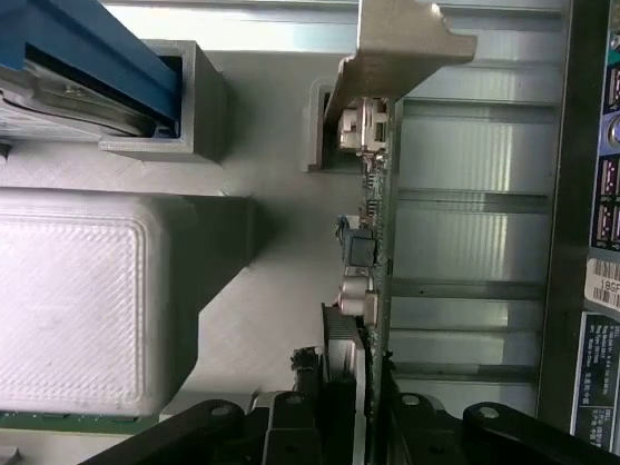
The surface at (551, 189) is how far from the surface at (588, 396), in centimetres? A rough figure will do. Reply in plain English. The distance separating the surface at (588, 396) and the surface at (551, 189) is roughly 9 cm.
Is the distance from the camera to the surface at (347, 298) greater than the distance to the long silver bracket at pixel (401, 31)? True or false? true
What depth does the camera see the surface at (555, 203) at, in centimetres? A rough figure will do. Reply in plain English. The camera is separated from the surface at (555, 203) by 18 cm.
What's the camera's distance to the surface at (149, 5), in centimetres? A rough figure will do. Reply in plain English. Looking through the camera, the surface at (149, 5) is about 19 cm away.
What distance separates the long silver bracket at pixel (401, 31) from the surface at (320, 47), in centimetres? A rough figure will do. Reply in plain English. The actual distance between the long silver bracket at pixel (401, 31) and the surface at (320, 47) is close to 13 cm.
